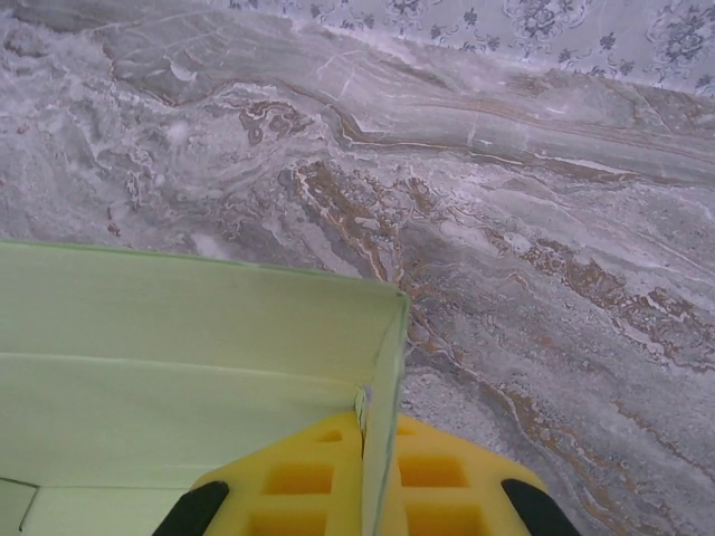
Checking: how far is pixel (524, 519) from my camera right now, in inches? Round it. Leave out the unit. 2
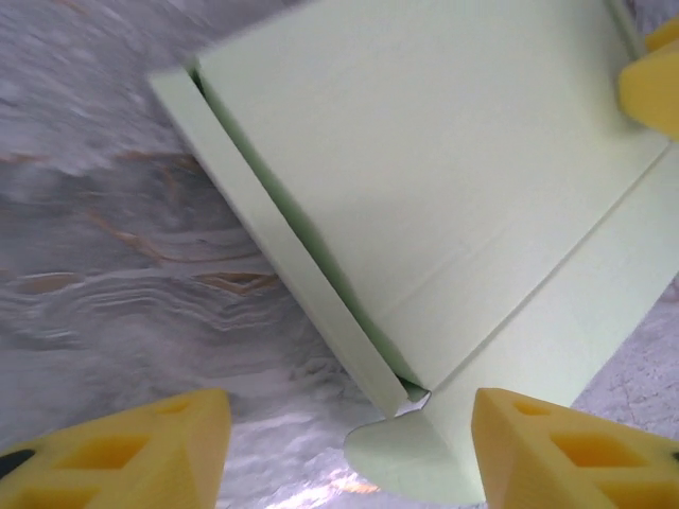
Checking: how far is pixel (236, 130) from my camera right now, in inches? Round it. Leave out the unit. 4
